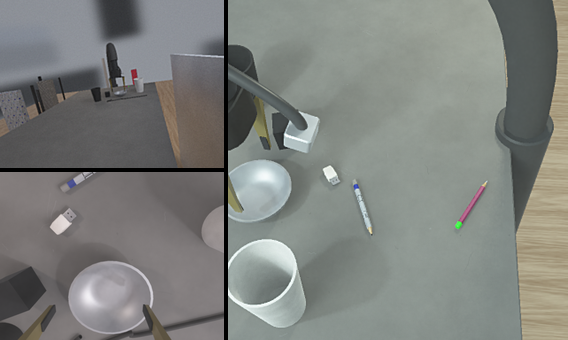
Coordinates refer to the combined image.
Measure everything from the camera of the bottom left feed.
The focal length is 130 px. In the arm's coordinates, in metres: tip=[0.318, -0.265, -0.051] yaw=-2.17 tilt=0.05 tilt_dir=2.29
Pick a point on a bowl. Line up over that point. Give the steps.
Bowl: pixel (110, 297)
Where the gripper would land: (101, 291)
Error right in the picture ≈ 0.013 m
Error up in the picture ≈ -0.010 m
Picture right, in the arm's axes = (cos(yaw), sin(yaw)) = (cos(-2.17), sin(-2.17)) = (-0.564, -0.826)
Picture up, in the arm's axes = (-sin(yaw), cos(yaw)) = (0.826, -0.564)
Move = error right × picture right + error up × picture up = 0.013 × (-0.564, -0.826) + (-0.010) × (0.826, -0.564) = (-0.016, -0.005) m
Goal = tip + move = (0.318, -0.265) + (-0.016, -0.005) = (0.302, -0.270) m
Distance to move = √((-0.016)² + (-0.005)²) = 0.017 m
Already lined up (within 0.02 m)? 0.017 < 0.02, so yes
